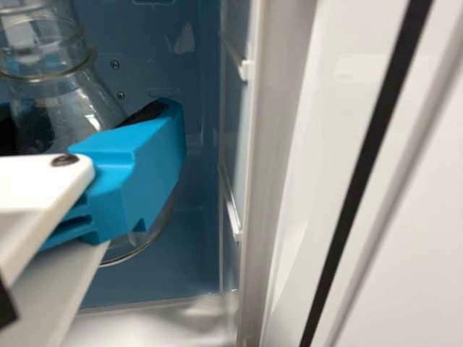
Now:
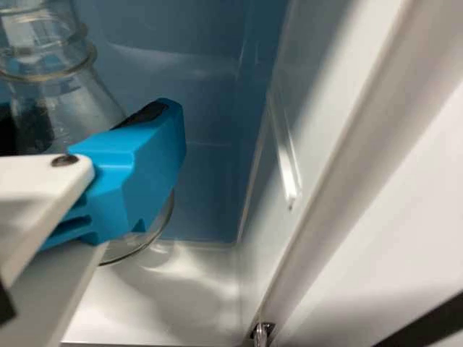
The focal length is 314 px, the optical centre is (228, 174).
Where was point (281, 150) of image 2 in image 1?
[227, 202]
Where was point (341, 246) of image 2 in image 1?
[273, 262]
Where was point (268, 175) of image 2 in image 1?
[227, 224]
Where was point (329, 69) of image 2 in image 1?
[238, 150]
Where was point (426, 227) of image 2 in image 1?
[302, 234]
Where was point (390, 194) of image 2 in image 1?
[284, 218]
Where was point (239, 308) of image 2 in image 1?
out of view
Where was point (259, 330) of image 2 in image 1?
out of view
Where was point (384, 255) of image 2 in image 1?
[292, 259]
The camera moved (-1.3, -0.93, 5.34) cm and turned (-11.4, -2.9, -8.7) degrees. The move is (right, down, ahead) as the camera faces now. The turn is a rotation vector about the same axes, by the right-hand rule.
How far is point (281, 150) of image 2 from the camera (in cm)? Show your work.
Same point in image 1: (227, 202)
Lens distortion: small
Without the rotation = (227, 202) rotated by (11.4, 2.9, 8.7) degrees = (243, 140)
Shift in x = 243 - 281 = -38 px
Pixels from centre = 243 - 228 = 15 px
Depth = (focal length · move right - pixels from centre · move ahead) / shift = (314 · (-1.3) - 15 · 5.34) / (-38) = (-408.2 - 80.1) / (-38) = -488.3 / (-38) = 12.8 cm
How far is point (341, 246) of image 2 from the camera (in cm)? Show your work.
Same point in image 1: (273, 262)
Lens distortion: small
Without the rotation = (273, 262) rotated by (11.4, 2.9, 8.7) degrees = (279, 205)
Shift in x = 279 - 341 = -62 px
Pixels from centre = 279 - 228 = 51 px
Depth = (focal length · move right - pixels from centre · move ahead) / shift = (314 · (-1.3) - 51 · 5.34) / (-62) = (-408.2 - 272.34) / (-62) = -680.54 / (-62) = 11.0 cm
